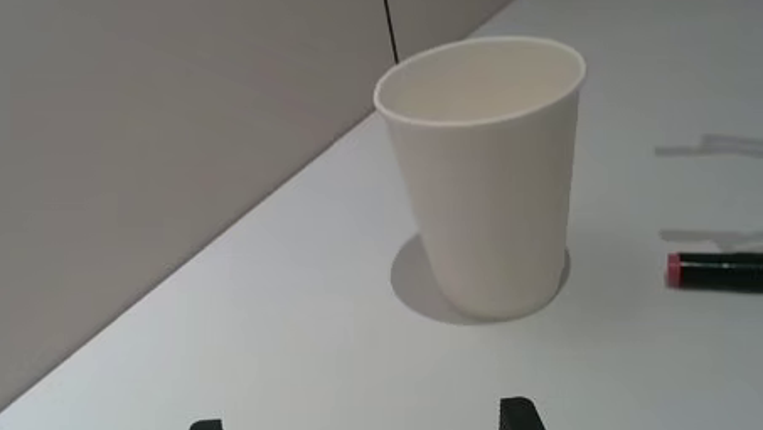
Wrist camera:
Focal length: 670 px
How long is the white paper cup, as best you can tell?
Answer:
129 mm
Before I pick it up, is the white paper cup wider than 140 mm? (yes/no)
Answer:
no
